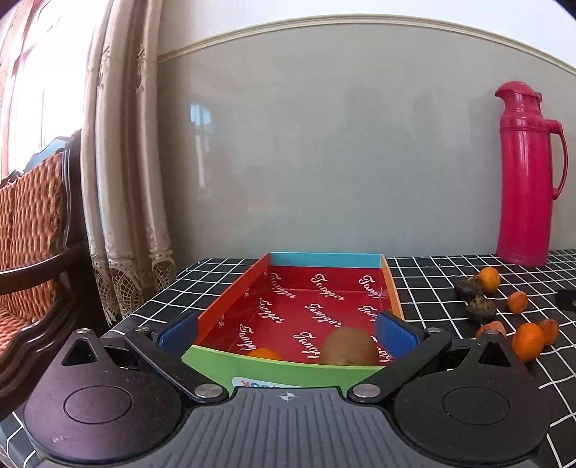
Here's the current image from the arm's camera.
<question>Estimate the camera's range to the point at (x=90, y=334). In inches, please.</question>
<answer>Depth: 3.0 in.</answer>
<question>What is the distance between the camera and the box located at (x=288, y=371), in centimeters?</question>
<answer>That's 15.3 cm.</answer>
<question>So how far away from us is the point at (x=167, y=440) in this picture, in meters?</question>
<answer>Estimated at 0.040 m.</answer>
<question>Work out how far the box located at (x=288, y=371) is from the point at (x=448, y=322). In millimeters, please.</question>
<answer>Straight line: 224 mm.</answer>
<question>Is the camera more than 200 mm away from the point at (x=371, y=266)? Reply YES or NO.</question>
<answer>YES</answer>
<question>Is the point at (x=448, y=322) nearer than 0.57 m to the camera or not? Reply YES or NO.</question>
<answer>YES</answer>
